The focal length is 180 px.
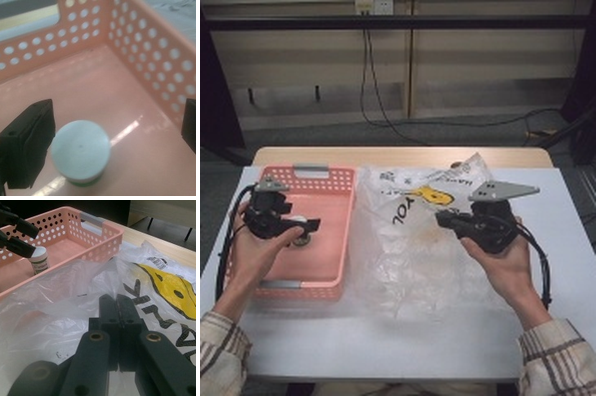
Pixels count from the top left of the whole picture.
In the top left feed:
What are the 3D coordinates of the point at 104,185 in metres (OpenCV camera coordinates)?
(0.006, 0.079, 0.159)

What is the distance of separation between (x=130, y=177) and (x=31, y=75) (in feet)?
0.523

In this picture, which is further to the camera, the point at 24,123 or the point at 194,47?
the point at 194,47

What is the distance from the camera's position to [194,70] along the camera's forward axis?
142 millimetres

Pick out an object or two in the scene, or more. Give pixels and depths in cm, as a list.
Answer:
- small white-capped bottle [79, 150]: 11.9 cm

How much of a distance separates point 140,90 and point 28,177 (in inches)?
6.63

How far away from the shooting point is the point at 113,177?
16.3 cm

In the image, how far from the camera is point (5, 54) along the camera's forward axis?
0.190 metres

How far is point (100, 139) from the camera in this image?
4.87 inches

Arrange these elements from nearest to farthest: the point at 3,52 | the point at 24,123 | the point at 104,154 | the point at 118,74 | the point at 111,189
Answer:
1. the point at 24,123
2. the point at 104,154
3. the point at 111,189
4. the point at 3,52
5. the point at 118,74

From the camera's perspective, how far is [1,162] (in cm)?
6.5

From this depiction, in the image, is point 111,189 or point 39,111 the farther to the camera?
point 111,189

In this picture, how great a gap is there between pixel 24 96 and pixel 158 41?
0.503 feet

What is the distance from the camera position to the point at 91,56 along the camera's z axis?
236 millimetres

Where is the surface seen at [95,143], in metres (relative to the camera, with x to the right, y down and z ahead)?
(-0.002, 0.031, 0.123)

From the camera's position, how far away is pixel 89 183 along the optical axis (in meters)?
0.159

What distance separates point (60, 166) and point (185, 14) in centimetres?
29.9

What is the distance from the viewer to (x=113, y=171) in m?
0.166
